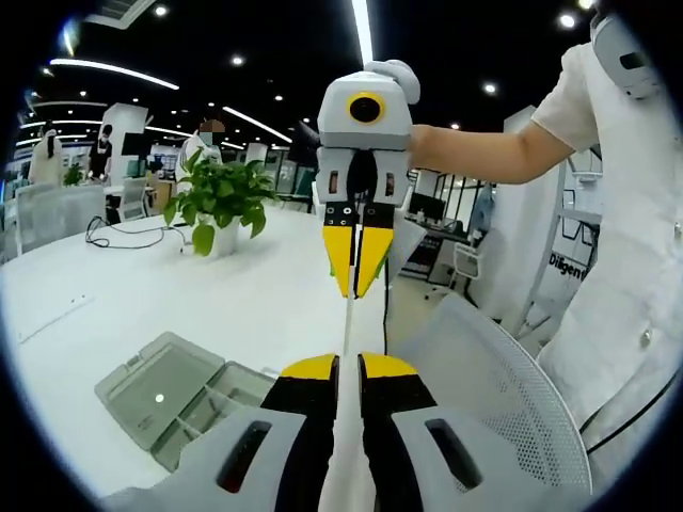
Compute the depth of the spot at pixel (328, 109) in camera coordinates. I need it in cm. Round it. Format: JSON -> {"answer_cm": 14}
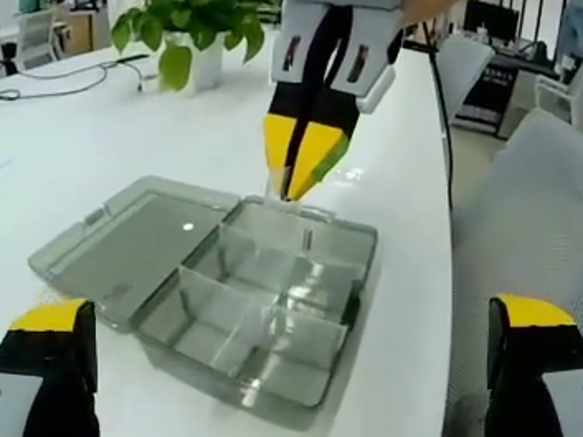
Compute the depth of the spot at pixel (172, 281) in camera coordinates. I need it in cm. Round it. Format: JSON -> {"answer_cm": 22}
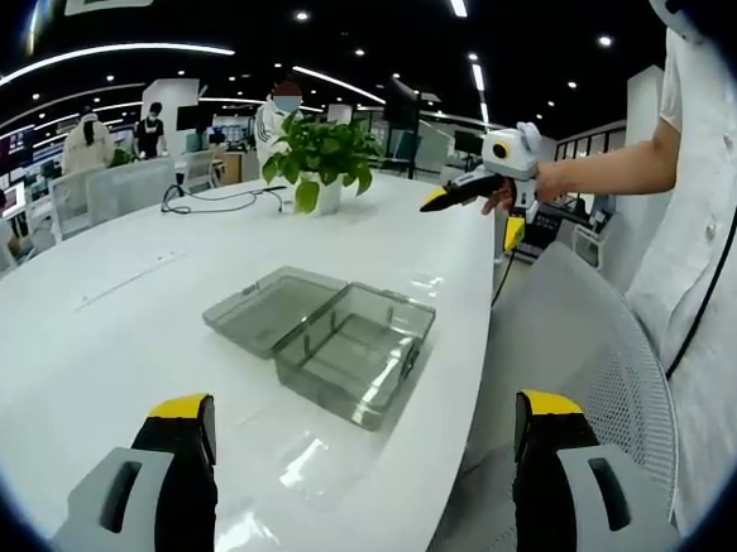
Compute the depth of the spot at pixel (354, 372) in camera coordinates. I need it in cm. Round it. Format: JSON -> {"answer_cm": 27}
